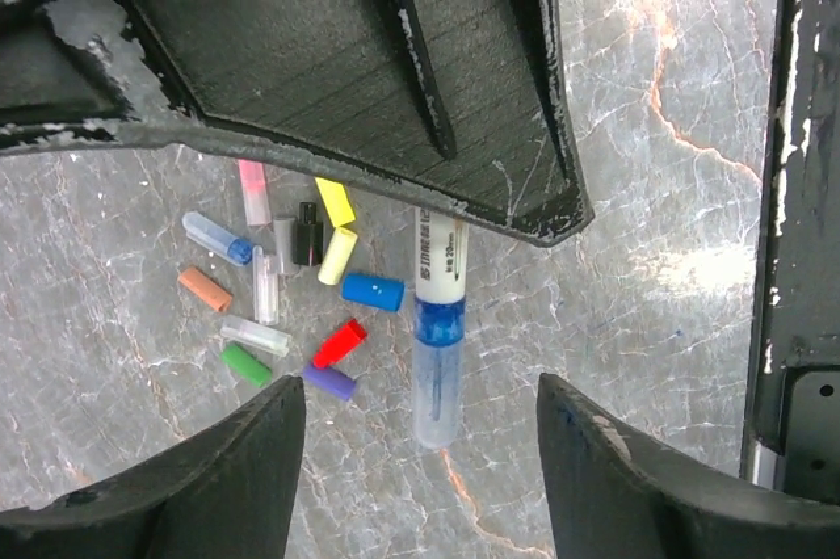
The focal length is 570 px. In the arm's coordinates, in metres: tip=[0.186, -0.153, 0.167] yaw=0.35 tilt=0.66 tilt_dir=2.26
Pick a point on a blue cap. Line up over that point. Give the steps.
Blue cap: at (374, 291)
Going straight down, the gripper lands at: (499, 272)
Gap right in the picture ≈ -0.063 m
Gap up in the picture ≈ -0.010 m
Picture right, in the arm's axes = (cos(yaw), sin(yaw)) = (cos(0.35), sin(0.35)) = (0.939, 0.343)
Picture up, in the arm's axes = (-sin(yaw), cos(yaw)) = (-0.343, 0.939)
Move = gap right * picture right + gap up * picture up = -0.063 * (0.939, 0.343) + (-0.010) * (-0.343, 0.939) = (-0.056, -0.031) m
Target = tip + move = (0.186, -0.153) + (-0.056, -0.031) = (0.130, -0.184) m
Distance to move = sqrt((-0.056)^2 + (-0.031)^2) = 0.064 m
Lined up already (within 0.02 m)? 0.064 >= 0.02, so no
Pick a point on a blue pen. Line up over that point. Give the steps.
Blue pen: at (208, 232)
Going straight down, the gripper lands at: (499, 272)
Gap right in the picture ≈ -0.162 m
Gap up in the picture ≈ 0.019 m
Picture right, in the arm's axes = (cos(yaw), sin(yaw)) = (cos(0.35), sin(0.35)) = (0.939, 0.343)
Picture up, in the arm's axes = (-sin(yaw), cos(yaw)) = (-0.343, 0.939)
Move = gap right * picture right + gap up * picture up = -0.162 * (0.939, 0.343) + 0.019 * (-0.343, 0.939) = (-0.159, -0.038) m
Target = tip + move = (0.186, -0.153) + (-0.159, -0.038) = (0.027, -0.191) m
Distance to move = sqrt((-0.159)^2 + (-0.038)^2) = 0.163 m
Lined up already (within 0.02 m)? 0.163 >= 0.02, so no
